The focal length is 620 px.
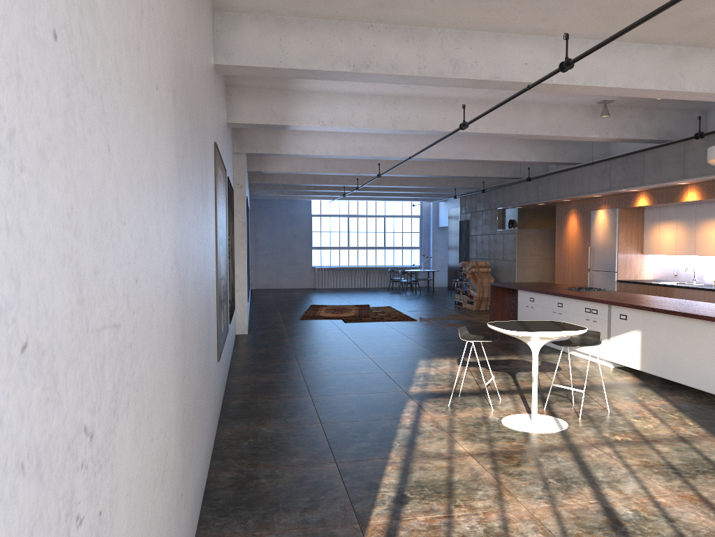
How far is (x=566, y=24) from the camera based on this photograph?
6322mm

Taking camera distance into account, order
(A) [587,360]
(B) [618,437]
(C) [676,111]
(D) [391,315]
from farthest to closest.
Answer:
(D) [391,315], (C) [676,111], (A) [587,360], (B) [618,437]

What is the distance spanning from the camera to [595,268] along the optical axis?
12.7 metres

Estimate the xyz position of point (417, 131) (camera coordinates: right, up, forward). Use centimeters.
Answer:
(52, 232, 955)

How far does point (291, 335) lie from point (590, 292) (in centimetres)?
546

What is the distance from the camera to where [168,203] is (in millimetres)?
2663

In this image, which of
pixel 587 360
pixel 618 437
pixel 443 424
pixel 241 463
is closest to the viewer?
pixel 241 463

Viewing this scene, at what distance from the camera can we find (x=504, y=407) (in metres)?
6.56

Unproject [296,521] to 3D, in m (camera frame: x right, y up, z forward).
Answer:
(-0.54, -1.48, 3.83)

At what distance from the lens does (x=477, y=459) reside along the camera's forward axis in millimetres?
4949

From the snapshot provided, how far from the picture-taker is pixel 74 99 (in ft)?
4.16

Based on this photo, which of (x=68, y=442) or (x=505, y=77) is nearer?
(x=68, y=442)

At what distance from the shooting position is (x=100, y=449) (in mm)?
1447

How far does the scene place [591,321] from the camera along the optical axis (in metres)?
9.08

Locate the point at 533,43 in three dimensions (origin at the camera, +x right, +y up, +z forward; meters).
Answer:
(1.60, 2.56, 6.65)

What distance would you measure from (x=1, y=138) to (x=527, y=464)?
4.59 meters

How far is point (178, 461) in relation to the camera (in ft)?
9.51

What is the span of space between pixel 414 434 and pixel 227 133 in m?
5.46

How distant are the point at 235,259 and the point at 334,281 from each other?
43.7 ft

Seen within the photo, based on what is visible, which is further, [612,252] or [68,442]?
[612,252]

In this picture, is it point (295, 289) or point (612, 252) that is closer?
point (612, 252)

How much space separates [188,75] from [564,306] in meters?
7.63

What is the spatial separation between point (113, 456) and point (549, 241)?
15.0 metres
